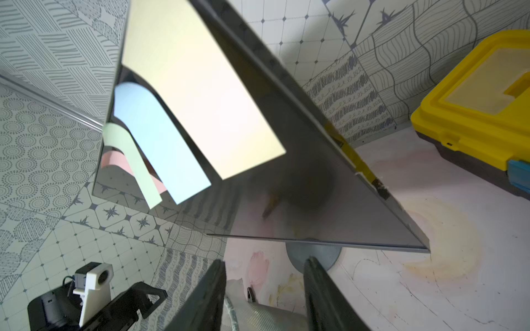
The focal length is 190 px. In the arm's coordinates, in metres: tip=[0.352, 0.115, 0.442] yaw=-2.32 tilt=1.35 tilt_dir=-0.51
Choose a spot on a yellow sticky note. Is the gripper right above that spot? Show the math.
Yellow sticky note: at (200, 99)
Where the gripper would land: below the picture
Error right in the picture: about 0.022 m
Error up in the picture: about 0.049 m
Picture right, in the arm's axes = (cos(yaw), sin(yaw)) = (cos(-2.32), sin(-2.32)) = (-0.681, -0.732)
Picture up, in the arm's axes = (-sin(yaw), cos(yaw)) = (0.732, -0.681)
Move = error right * picture right + error up * picture up = 0.022 * (-0.681, -0.732) + 0.049 * (0.732, -0.681) = (0.021, -0.049) m
New position = tip + move = (0.352, 0.115) + (0.021, -0.049) = (0.373, 0.066) m
Distance to move = sqrt(0.021^2 + (-0.049)^2) = 0.053 m
Lined up (within 0.02 m)? 0.053 >= 0.02, so no
